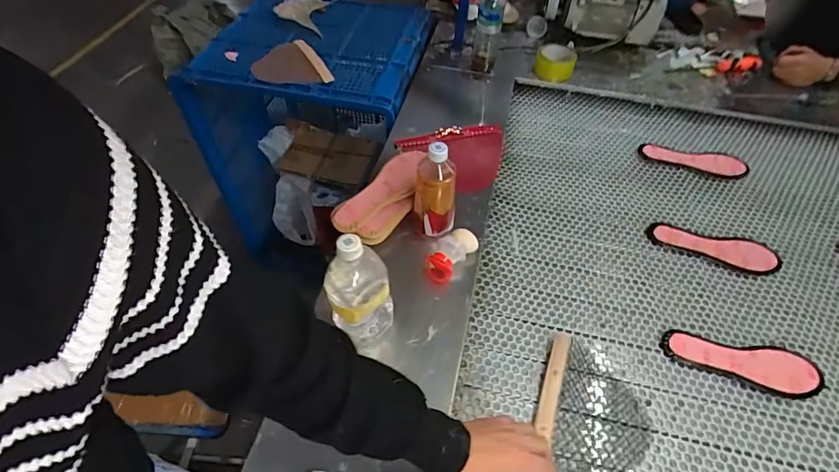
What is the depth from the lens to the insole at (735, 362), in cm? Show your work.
Opposite edges: (665, 332), (824, 385)
Actual size parallel to the image plane ~ 26.6 cm
Size in the image = sqrt((824 - 665)**2 + (385 - 332)**2) = 168 px
Focal length ~ 450 px
Depth = focal length * actual size / size in the image = 450 * 26.6 / 168 = 71.2 cm
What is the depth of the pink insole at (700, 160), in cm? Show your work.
Opposite edges: (639, 153), (749, 169)
Actual size parallel to the image plane ~ 25.5 cm
Size in the image = sqrt((749 - 639)**2 + (169 - 153)**2) = 111 px
Depth = focal length * actual size / size in the image = 450 * 25.5 / 111 = 103.4 cm
